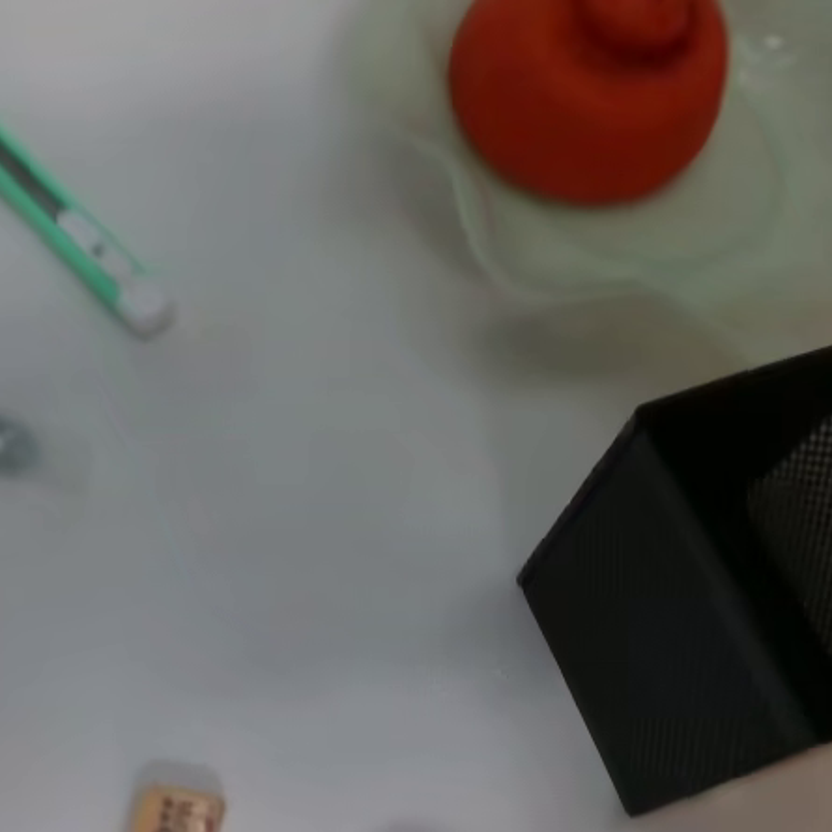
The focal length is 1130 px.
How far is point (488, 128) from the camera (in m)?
0.359
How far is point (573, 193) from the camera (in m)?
0.360
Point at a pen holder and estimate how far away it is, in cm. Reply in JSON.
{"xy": [737, 616], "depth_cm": 21.4}
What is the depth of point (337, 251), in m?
0.370
